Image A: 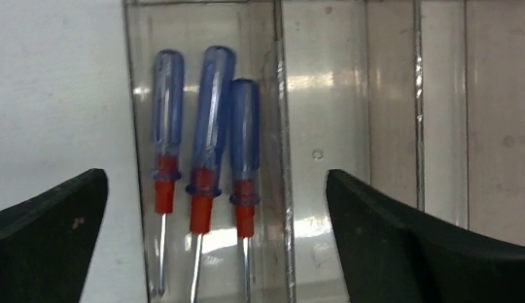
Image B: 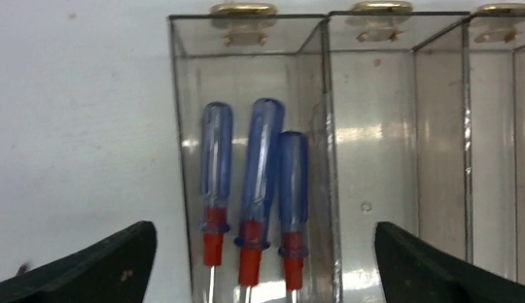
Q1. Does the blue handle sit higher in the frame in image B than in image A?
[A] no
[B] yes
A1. A

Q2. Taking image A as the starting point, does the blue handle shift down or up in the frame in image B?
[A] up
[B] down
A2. B

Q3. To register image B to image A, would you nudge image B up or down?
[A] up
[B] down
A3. A

